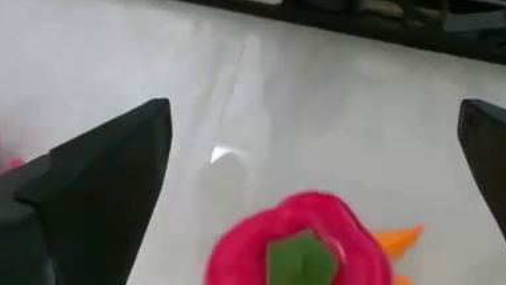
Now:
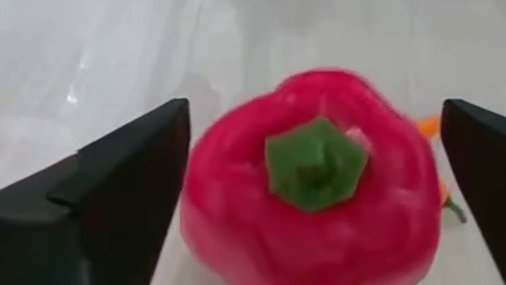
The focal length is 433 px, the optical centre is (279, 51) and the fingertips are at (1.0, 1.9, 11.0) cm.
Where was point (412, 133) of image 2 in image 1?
[374, 249]
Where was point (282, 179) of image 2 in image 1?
[275, 277]
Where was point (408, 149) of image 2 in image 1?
[369, 261]
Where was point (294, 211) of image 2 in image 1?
out of view
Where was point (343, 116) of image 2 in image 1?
[325, 230]
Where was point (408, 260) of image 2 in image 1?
out of view
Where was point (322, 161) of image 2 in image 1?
[300, 270]
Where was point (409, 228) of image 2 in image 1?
out of view
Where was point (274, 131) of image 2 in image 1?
[275, 237]
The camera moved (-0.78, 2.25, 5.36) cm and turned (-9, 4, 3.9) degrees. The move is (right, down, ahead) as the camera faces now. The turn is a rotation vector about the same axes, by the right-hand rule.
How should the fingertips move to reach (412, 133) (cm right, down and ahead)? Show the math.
Same point in image 1: (374, 249)
Lens distortion: small
Without the rotation = (374, 249) rotated by (9, -4, -3.9) degrees = (349, 164)
Disparity in x = 349 − 412 = -63 px
Pixels from centre = 349 − 279 = 70 px
Depth = (focal length × move right − pixels from centre × move ahead) ÷ disparity = (433 × (-0.78) − 70 × 5.36) ÷ (-63) = (-337.74 − 375.2) ÷ (-63) = -712.94 ÷ (-63) = 11.3 cm
Right of the camera = (x − centre x) × depth ÷ focal length = (412 − 279) × 11.3 ÷ 433 = 3.5 cm
Down from the camera = (y − centre y) × depth ÷ focal length = (133 − 51) × 11.3 ÷ 433 = 2.1 cm
Offset = (right, down, depth) − fingertips = (3.5, 2.1, 11.3) − (1.0, 1.9, 11.0) = (2.5, 0.2, 0.3) cm
Between the fingers? maybe
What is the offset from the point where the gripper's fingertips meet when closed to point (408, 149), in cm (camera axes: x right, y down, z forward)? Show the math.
Same point in image 1: (369, 261)
Lens distortion: small
Without the rotation = (369, 261) rotated by (9, -4, -3.9) degrees = (344, 175)
Disparity in x = 344 − 408 = -64 px
Pixels from centre = 344 − 279 = 65 px
Depth = (focal length × move right − pixels from centre × move ahead) ÷ disparity = (433 × (-0.78) − 65 × 5.36) ÷ (-64) = (-337.74 − 348.4) ÷ (-64) = -686.14 ÷ (-64) = 10.7 cm
Right of the camera = (x − centre x) × depth ÷ focal length = (408 − 279) × 10.7 ÷ 433 = 3.2 cm
Down from the camera = (y − centre y) × depth ÷ focal length = (149 − 51) × 10.7 ÷ 433 = 2.4 cm
Offset = (right, down, depth) − fingertips = (3.2, 2.4, 10.7) − (1.0, 1.9, 11.0) = (2.2, 0.5, -0.3) cm
Between the fingers? maybe
